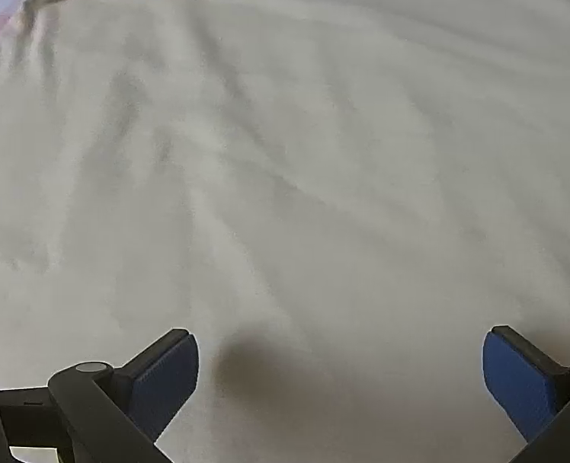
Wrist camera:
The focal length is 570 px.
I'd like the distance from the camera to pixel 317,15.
About 26.2 cm
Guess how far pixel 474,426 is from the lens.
About 15.4 cm
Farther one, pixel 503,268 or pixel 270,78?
Pixel 270,78
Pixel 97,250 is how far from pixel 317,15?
About 15.3 cm
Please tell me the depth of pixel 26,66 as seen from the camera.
About 25.9 cm
